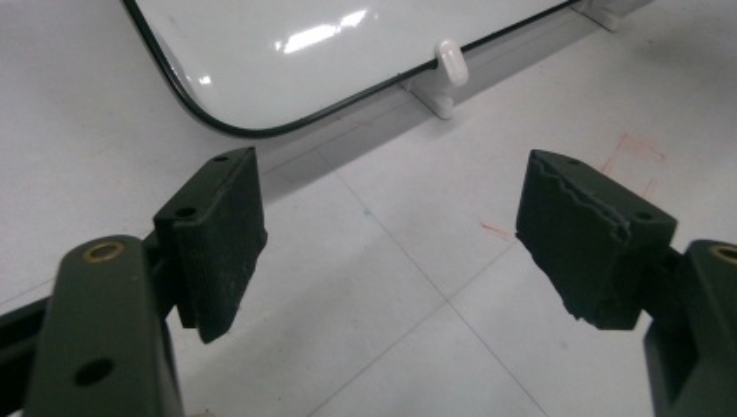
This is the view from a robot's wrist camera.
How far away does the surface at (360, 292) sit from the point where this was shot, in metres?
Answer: The surface at (360, 292) sits about 0.146 m away.
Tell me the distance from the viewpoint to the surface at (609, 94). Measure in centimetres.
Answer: Around 23.2 cm.
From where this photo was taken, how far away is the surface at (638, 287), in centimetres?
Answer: Roughly 7.7 cm.
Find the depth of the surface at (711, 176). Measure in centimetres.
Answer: I'd estimate 20.4 cm.
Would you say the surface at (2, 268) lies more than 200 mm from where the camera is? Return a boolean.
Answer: false
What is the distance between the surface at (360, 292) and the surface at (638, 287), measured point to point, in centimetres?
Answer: Somewhere around 9.2 cm.
